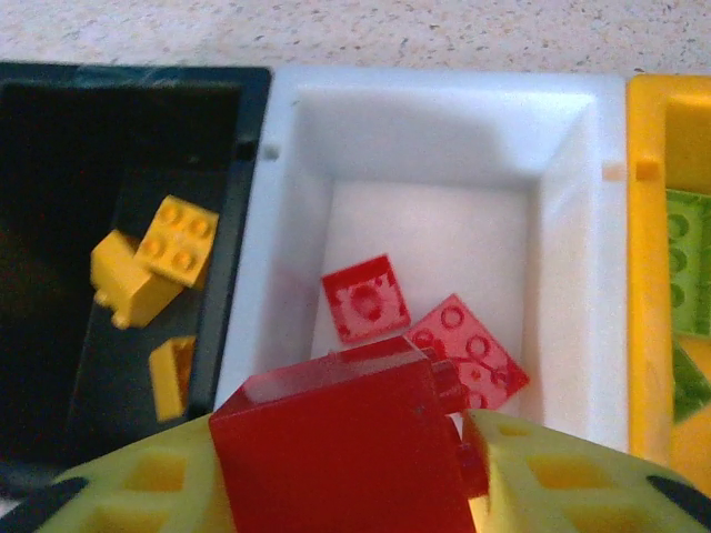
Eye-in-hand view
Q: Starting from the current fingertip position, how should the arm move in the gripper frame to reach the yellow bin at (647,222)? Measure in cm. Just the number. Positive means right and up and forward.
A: (8.6, 2.8, 5.5)
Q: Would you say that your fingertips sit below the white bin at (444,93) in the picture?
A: yes
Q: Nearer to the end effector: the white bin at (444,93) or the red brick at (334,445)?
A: red brick
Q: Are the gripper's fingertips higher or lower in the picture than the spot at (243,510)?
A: higher
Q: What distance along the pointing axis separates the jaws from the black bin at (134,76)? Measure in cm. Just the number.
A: 11.3
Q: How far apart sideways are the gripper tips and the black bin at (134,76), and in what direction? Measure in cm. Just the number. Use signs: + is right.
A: -8.7
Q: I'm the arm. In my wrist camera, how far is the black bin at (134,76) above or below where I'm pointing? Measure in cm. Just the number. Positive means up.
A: 6.6
